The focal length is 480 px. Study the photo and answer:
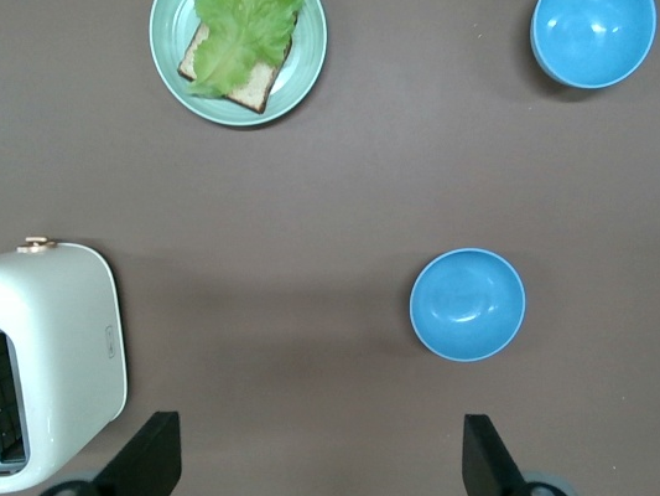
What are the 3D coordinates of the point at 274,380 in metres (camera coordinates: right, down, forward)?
(-0.072, 0.170, 0.626)

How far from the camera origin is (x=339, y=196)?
0.590 meters

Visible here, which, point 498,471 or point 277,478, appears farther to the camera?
point 277,478

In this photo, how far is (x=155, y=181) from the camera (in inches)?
23.47

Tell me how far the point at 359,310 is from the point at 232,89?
30.6 centimetres

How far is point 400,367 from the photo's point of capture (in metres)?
0.617

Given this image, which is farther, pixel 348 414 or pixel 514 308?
pixel 348 414

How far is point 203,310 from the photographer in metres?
0.617

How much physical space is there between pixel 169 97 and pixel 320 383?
1.316 feet

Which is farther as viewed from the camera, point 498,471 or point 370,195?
point 370,195

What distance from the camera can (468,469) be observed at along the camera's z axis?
0.462ft

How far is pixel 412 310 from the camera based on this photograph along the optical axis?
56.9 centimetres

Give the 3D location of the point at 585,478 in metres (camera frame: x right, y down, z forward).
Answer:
(0.344, 0.310, 0.628)

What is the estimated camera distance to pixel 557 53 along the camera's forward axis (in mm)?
548

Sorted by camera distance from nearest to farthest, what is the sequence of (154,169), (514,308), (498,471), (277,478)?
(498,471) < (514,308) < (154,169) < (277,478)

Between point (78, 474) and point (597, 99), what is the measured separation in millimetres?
817

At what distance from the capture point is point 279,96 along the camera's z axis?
56.6 centimetres

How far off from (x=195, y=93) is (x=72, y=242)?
243mm

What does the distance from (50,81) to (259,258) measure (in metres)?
0.326

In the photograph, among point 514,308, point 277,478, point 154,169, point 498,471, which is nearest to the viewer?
point 498,471

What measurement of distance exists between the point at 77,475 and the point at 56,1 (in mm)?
596

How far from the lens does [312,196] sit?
0.591 m

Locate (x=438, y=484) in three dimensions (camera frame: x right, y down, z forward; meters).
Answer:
(0.146, 0.317, 0.638)
